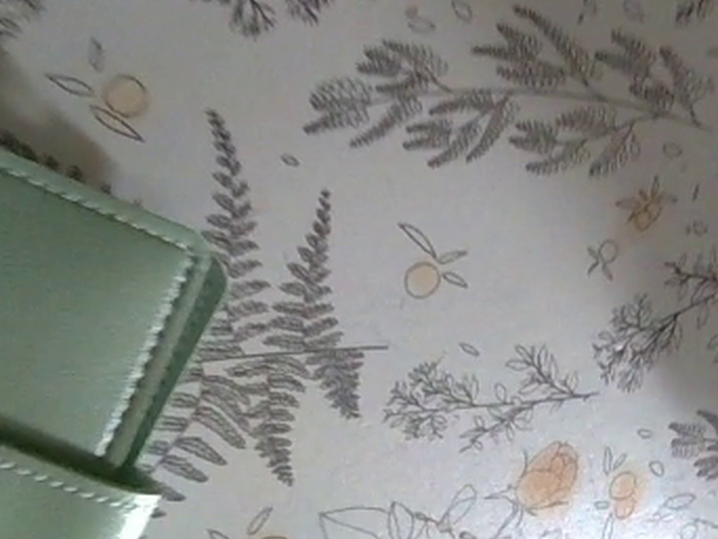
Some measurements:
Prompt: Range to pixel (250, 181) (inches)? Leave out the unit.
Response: 6.2

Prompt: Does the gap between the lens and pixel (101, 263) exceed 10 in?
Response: nope

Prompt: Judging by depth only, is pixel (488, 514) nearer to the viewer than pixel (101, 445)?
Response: nope

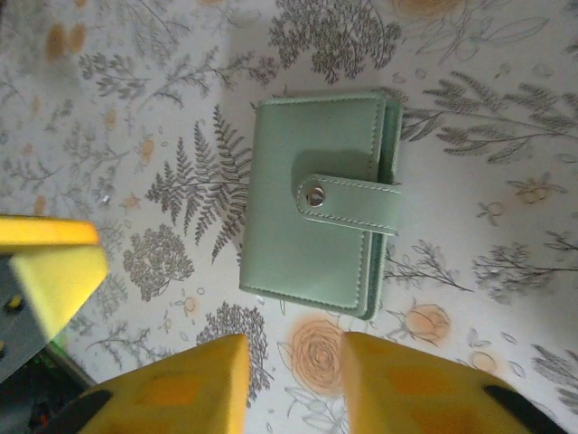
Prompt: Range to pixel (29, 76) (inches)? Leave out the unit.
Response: 14.7

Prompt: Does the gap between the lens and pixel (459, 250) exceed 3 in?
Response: yep

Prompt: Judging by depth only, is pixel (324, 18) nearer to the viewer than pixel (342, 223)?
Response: nope

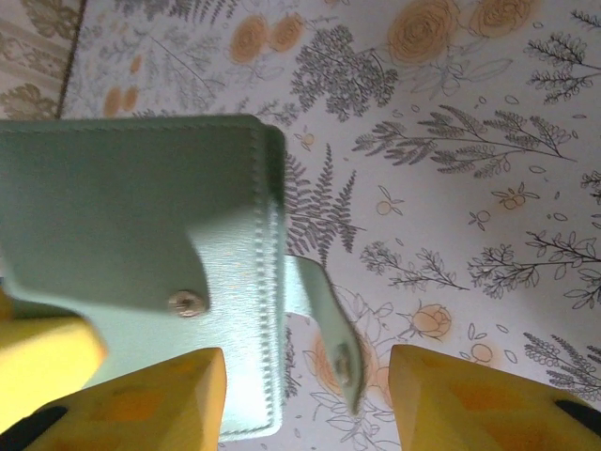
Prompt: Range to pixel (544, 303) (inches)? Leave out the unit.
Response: 6.2

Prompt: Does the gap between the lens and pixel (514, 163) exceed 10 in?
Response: nope

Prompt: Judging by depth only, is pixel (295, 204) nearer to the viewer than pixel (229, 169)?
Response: nope

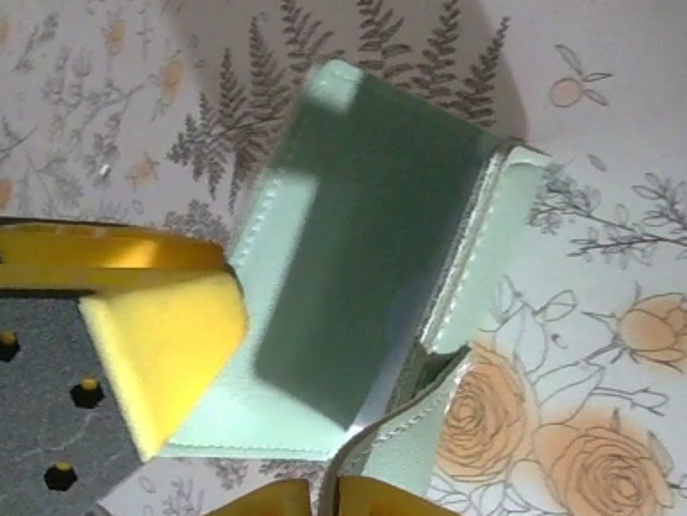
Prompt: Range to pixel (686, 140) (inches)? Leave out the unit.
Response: 6.5

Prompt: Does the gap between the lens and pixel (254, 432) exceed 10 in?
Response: nope

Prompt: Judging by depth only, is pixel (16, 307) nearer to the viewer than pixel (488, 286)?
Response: yep

